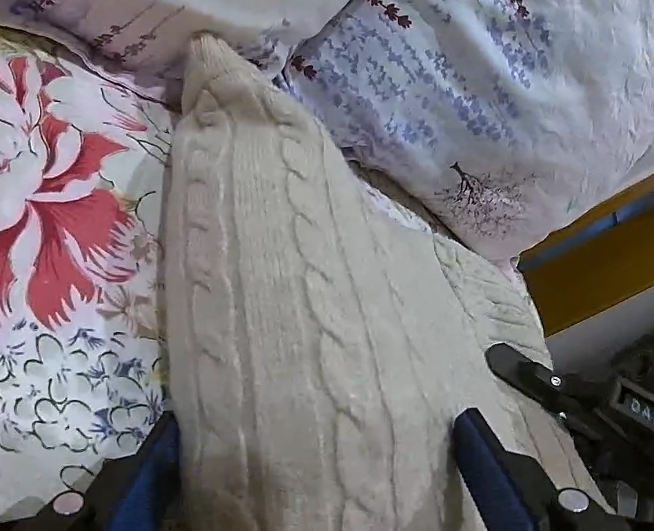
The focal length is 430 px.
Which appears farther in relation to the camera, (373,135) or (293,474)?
(373,135)

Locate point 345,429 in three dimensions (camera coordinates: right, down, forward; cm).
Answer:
(0.5, 4.0, 10.0)

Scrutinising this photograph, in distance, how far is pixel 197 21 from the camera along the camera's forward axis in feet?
0.509

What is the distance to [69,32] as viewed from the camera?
142 mm

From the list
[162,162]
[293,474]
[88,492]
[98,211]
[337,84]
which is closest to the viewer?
[88,492]

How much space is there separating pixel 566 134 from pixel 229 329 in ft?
1.123

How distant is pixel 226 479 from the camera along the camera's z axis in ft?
0.301

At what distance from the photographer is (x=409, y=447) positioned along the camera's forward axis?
0.105 metres

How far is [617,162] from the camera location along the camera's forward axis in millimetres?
379

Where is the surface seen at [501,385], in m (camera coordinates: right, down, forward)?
(0.092, 0.061, 0.203)

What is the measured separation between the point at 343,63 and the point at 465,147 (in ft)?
0.404

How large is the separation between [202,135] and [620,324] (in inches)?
81.95

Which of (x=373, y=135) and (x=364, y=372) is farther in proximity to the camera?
(x=373, y=135)

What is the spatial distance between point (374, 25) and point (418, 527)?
263mm

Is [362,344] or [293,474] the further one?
[362,344]

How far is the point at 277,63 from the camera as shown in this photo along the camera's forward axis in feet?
0.691

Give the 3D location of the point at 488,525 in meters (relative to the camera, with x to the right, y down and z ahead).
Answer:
(0.040, 0.063, 0.084)

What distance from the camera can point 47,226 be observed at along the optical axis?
11.3 cm

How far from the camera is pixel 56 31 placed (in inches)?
5.33

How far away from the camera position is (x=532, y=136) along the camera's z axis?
312 mm

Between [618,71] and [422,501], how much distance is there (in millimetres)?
379

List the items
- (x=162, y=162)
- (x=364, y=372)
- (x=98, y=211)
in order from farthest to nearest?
(x=162, y=162), (x=98, y=211), (x=364, y=372)

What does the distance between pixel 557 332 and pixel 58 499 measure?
6.143 ft
